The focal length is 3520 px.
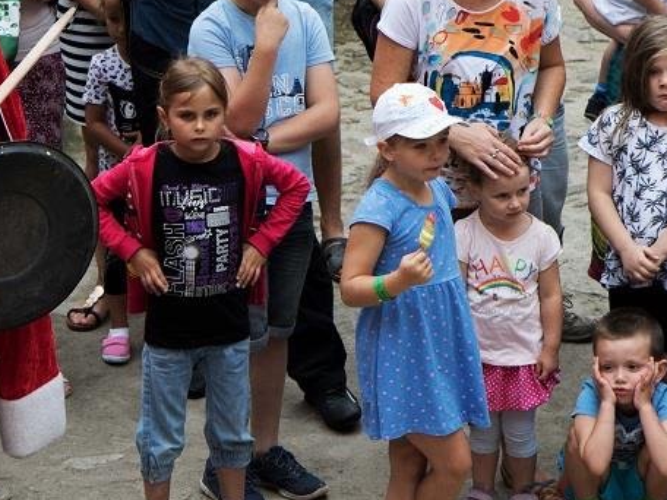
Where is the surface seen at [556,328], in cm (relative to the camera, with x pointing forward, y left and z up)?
(994, -63, -22)

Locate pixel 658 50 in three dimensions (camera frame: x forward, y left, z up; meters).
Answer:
(9.98, -0.92, 0.56)

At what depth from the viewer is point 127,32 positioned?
36.8ft

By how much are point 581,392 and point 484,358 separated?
0.50 metres

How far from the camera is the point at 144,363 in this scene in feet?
30.4

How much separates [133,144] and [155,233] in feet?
8.64

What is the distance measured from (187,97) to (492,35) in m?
1.40

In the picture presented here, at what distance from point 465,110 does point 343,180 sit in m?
3.97

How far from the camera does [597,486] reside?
9.59 m

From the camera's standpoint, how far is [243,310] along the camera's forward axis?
9.34 m

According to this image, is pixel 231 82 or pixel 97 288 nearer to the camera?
pixel 231 82

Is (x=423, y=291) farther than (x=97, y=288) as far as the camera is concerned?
No

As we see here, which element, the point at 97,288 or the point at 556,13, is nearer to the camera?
the point at 556,13

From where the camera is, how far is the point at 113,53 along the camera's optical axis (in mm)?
11673

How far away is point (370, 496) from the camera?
403 inches

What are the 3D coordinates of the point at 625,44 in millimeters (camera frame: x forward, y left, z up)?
(10479, -866, 610)

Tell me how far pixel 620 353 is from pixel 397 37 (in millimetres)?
1192

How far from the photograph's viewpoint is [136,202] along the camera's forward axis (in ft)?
30.0

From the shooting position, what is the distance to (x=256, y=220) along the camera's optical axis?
9485 mm

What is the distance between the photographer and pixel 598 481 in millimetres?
9560

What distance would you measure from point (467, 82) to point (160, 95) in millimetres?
1325
